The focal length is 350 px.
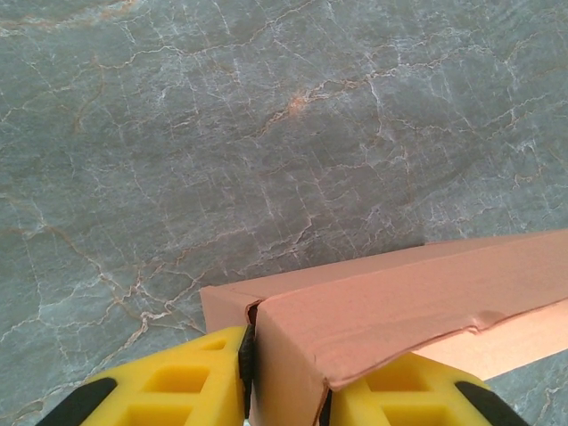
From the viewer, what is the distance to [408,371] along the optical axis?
6.9cm

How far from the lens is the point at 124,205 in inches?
7.06

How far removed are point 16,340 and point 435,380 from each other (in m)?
0.176

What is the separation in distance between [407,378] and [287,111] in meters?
0.181

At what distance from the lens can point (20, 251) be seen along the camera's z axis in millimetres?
161

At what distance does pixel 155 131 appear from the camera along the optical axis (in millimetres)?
190

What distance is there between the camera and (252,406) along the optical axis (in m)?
0.096

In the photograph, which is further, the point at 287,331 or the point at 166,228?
the point at 166,228

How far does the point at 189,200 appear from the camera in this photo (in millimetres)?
191

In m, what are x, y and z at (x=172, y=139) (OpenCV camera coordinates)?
(-0.062, -0.041, 0.193)

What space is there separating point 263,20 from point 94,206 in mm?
154

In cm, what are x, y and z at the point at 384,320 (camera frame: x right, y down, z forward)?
(2.2, 2.4, 7.7)

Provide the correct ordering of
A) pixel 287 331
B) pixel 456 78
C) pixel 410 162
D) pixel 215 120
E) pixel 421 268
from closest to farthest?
pixel 287 331
pixel 421 268
pixel 215 120
pixel 410 162
pixel 456 78

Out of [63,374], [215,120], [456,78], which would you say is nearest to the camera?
[63,374]

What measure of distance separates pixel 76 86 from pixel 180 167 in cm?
6.7

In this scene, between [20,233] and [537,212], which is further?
[537,212]

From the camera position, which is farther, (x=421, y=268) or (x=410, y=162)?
(x=410, y=162)

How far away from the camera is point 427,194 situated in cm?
24.9

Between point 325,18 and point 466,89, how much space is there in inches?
5.05

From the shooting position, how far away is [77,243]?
169mm

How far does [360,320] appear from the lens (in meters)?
0.077

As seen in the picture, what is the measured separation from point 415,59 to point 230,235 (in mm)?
196

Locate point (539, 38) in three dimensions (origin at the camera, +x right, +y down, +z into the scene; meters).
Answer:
(0.236, -0.161, 0.324)
